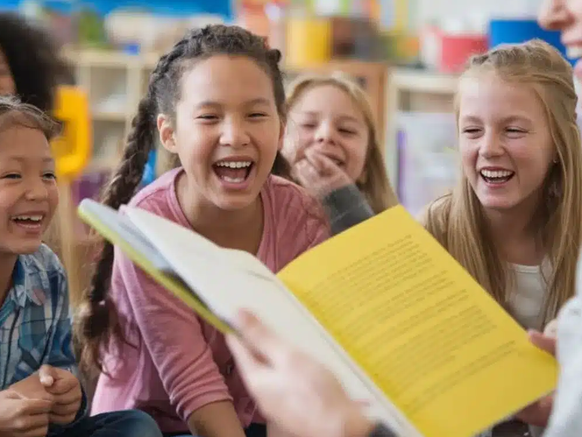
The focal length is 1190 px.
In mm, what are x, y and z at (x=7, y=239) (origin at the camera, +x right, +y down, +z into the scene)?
(-374, 27, 1558)

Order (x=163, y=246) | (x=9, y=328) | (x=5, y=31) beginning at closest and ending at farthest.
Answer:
(x=163, y=246), (x=9, y=328), (x=5, y=31)

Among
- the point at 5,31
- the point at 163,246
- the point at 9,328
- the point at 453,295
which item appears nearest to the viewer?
the point at 163,246

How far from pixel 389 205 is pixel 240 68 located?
58cm

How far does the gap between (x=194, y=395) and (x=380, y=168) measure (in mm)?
760

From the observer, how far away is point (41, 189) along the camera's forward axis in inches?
62.5

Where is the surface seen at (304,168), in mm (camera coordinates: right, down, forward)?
(23, -89, 2132)

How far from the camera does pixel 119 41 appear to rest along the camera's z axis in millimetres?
5380

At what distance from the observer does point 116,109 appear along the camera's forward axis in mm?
5143

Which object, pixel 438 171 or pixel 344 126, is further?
pixel 438 171

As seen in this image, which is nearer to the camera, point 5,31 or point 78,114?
point 5,31

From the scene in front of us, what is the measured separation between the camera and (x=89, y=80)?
17.1 ft

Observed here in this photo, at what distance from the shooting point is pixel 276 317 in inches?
40.1

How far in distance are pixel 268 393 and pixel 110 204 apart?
1104mm

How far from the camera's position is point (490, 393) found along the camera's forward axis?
3.50ft

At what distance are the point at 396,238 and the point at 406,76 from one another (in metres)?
3.61

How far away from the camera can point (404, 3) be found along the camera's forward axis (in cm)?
562

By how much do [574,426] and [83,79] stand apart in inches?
178

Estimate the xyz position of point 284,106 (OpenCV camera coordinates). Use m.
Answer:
(-0.01, -0.18, 1.90)

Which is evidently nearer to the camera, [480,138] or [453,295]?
[453,295]

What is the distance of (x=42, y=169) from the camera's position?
1.61 metres

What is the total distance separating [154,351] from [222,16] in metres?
4.11

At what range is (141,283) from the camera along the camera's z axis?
67.6 inches
